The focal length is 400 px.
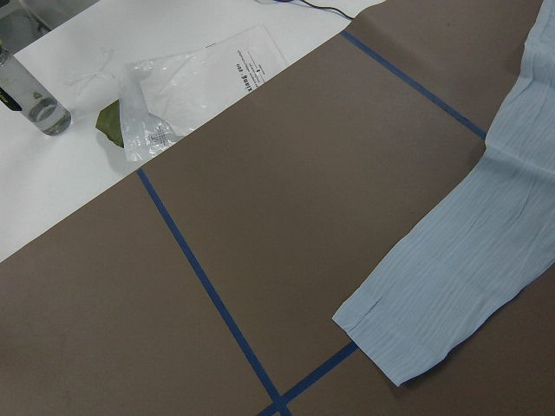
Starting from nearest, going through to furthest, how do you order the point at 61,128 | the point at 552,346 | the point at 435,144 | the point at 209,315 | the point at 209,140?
the point at 552,346
the point at 209,315
the point at 435,144
the point at 209,140
the point at 61,128

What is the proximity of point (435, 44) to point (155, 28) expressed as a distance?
0.656m

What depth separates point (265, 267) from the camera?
0.505 metres

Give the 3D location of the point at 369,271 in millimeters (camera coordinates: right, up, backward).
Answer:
(108, -72, -475)

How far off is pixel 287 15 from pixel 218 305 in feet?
2.194

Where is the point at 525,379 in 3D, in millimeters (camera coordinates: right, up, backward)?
(243, -165, -393)

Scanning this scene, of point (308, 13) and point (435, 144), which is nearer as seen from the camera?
point (435, 144)

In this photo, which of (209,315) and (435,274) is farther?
(209,315)

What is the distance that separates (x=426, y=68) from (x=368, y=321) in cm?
38.3

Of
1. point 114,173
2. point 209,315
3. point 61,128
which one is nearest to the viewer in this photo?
point 209,315

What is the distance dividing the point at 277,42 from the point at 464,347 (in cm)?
67.7

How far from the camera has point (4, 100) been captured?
2.531 ft

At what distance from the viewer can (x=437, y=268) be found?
0.459 metres

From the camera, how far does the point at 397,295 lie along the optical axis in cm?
45.4

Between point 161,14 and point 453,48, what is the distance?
70.0 centimetres

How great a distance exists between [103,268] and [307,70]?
42.7cm

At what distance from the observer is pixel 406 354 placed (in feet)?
1.390

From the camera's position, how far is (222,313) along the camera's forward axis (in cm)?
49.0

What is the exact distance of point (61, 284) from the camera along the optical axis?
0.558 m

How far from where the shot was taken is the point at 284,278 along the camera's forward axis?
0.493m

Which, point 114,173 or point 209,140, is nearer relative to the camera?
point 209,140

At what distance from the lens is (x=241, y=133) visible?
2.016 feet

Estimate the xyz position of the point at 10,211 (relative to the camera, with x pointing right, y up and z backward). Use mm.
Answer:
(-520, -1, -783)
